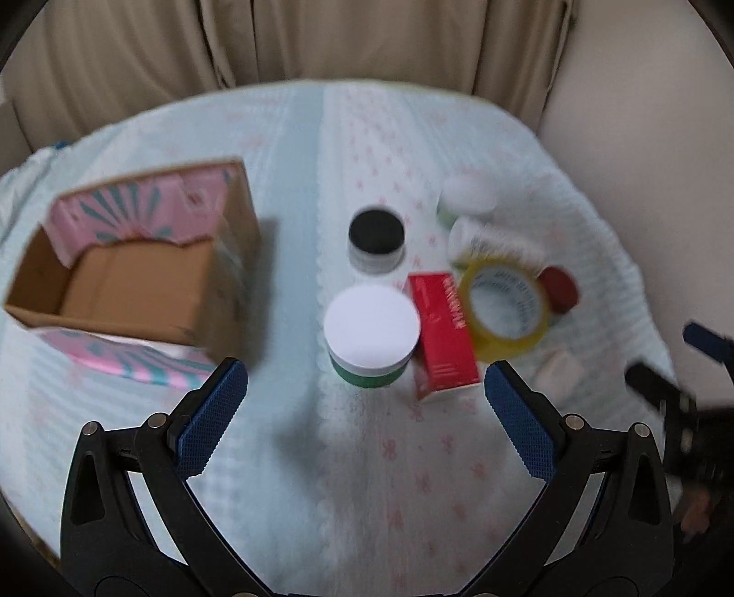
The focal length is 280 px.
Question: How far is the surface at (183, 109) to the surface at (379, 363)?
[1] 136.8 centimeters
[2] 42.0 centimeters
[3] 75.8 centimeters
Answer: 3

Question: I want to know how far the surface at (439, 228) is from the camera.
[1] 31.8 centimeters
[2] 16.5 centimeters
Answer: 1

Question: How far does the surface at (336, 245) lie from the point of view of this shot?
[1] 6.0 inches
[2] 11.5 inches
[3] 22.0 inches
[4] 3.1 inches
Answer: 2

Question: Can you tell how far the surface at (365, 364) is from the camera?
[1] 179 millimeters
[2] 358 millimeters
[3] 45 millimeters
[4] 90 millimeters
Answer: 1

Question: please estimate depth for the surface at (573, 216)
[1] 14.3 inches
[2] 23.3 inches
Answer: 1

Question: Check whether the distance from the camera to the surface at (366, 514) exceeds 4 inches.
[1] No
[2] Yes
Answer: 2

